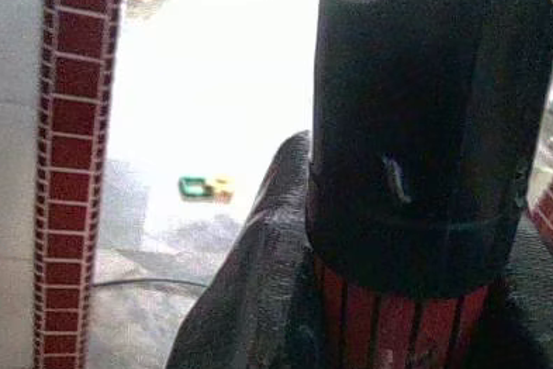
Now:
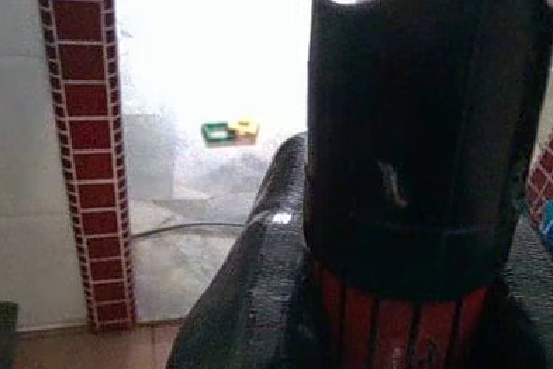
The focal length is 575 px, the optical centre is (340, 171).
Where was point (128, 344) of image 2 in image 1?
out of view
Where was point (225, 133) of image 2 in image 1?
[202, 188]
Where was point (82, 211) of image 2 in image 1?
[46, 257]
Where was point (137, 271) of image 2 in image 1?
[92, 322]
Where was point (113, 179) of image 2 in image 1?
[84, 231]
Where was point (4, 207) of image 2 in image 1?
out of view
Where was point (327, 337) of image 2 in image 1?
on the gripper
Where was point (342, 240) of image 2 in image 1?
on the gripper
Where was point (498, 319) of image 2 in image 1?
on the gripper
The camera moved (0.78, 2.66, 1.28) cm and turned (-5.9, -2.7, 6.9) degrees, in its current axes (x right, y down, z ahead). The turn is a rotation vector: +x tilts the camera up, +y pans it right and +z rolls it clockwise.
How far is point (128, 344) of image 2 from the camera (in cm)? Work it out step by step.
Match in image 1: out of view, so can't triangulate
Estimated depth ≈ 91.6 cm
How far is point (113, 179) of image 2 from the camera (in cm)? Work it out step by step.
Match in image 1: (84, 231)
Lens distortion: small
Corrected for the turn = (84, 231) rotated by (5.9, 2.7, -6.9) degrees = (123, 199)
Parallax in y = 199 - 179 = 20 px
Pixels from centre = 199 - 171 = 28 px
Depth = (focal length * move down - pixels from centre * move ahead) / parallax = (575 * 2.66 - 28 * 1.28) / 20 = (1529.5 - 35.84) / 20 = 1493.66 / 20 = 74.7 cm
